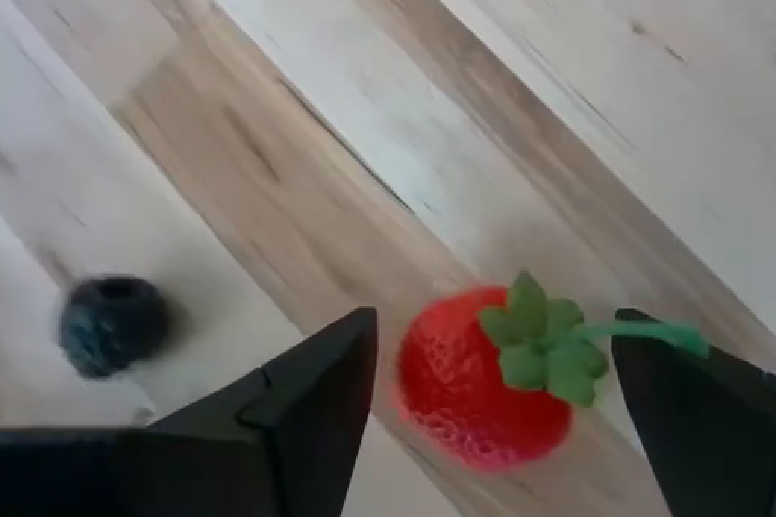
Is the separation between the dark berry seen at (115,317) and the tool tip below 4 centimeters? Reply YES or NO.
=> NO.
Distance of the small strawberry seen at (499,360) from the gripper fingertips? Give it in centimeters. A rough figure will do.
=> 2 centimeters.
